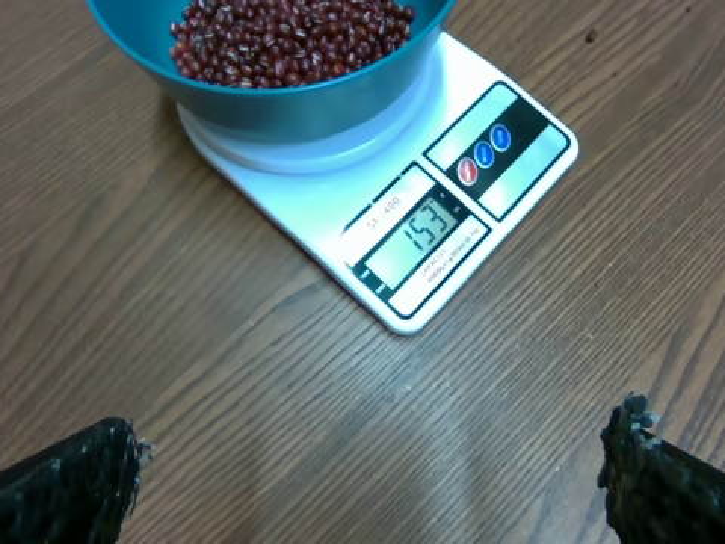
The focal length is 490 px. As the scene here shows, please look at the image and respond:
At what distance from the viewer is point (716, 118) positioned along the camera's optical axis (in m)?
0.289

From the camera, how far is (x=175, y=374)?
252 millimetres

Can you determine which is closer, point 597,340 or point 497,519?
point 497,519

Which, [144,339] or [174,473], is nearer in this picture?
[174,473]

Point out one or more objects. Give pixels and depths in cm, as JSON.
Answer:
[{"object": "white rectangular scale", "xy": [497, 166], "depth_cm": 26.4}]

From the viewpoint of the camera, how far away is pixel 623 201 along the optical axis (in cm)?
27.4

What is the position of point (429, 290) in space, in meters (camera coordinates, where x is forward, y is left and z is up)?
(0.245, -0.034, -0.009)

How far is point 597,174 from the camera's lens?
0.280 meters

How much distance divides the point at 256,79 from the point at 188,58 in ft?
0.139

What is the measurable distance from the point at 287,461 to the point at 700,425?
0.665 feet

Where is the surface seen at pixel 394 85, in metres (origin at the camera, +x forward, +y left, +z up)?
(0.214, -0.014, 0.081)

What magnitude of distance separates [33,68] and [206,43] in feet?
0.497

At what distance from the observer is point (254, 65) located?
24.0cm

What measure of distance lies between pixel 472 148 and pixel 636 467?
0.682ft

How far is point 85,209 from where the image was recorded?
0.935 ft

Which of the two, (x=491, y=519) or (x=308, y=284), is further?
(x=308, y=284)

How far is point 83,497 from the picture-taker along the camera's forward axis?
81mm

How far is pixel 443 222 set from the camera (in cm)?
25.6
